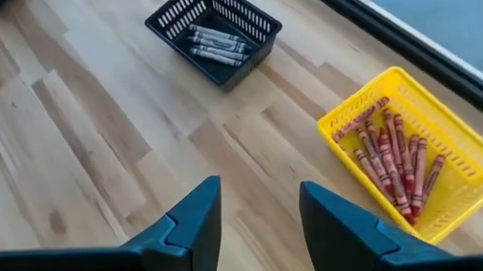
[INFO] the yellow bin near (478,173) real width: 15 cm
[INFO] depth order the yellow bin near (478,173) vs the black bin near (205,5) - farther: the black bin
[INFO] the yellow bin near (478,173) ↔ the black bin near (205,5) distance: 40 cm
